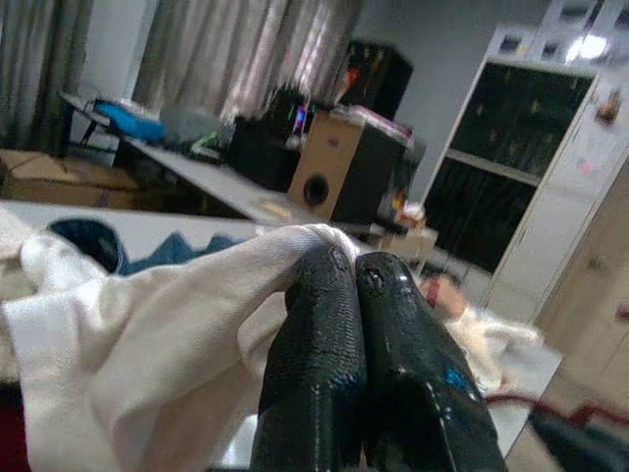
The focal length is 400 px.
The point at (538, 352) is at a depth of thirty-five inches.
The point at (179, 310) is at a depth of five inches.
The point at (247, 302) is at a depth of four inches.
